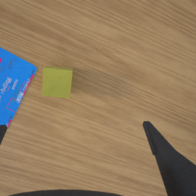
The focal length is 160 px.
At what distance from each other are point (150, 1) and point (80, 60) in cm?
9.6

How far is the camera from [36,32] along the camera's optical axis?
0.540ft

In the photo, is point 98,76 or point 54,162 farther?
point 54,162

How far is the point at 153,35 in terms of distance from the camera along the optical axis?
0.186 metres

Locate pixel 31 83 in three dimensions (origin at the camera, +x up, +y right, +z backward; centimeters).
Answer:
(1.6, -7.5, -17.7)

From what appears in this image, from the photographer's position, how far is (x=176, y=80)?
0.206 metres

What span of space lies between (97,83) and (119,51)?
0.145ft

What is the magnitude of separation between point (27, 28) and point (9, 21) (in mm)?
19

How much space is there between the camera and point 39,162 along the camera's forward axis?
205 mm

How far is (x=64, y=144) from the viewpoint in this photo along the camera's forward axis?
204mm

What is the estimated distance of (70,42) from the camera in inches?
6.81

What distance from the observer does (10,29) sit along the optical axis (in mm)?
160

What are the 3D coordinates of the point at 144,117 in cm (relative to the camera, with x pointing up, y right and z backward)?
(-2.5, 5.9, -21.2)

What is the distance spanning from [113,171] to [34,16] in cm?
21.6

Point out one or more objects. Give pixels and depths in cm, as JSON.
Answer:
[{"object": "block", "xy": [56, 81], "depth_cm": 15.4}]

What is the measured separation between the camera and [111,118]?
20.5 centimetres
